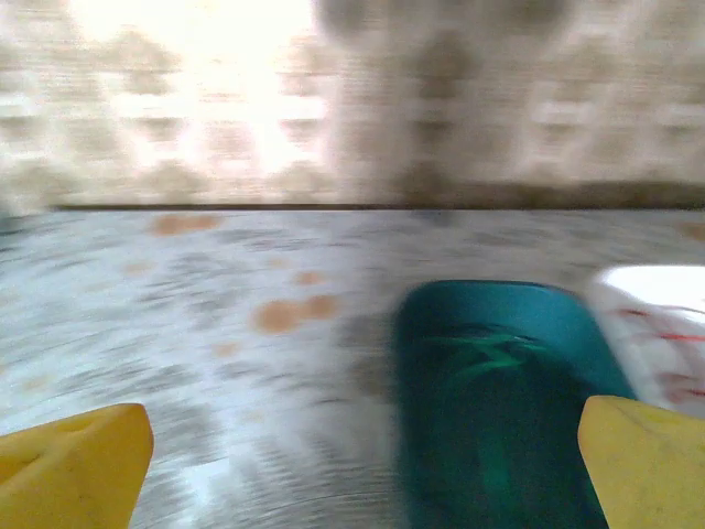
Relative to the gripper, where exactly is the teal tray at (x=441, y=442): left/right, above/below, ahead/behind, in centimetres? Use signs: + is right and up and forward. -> 6.0, -18.2, 15.7
